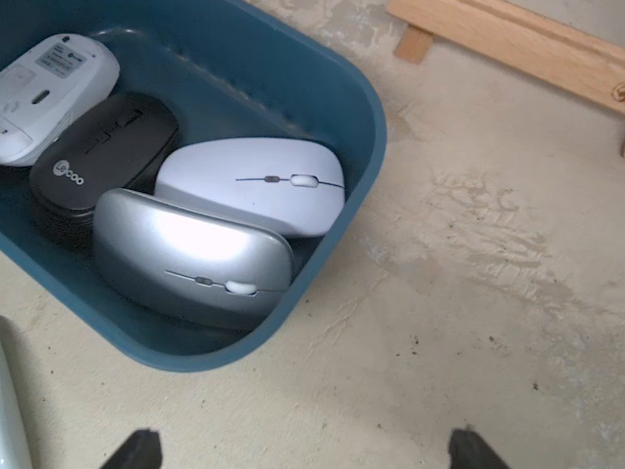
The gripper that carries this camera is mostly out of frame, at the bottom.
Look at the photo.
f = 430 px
the wooden easel at (558, 49) along-axis distance ahead of gripper (centimetres) ... 18
left-right and up-down from the gripper axis to the wooden easel at (558, 49) (centimetres; use signs: + is right and down) ... 13, -6
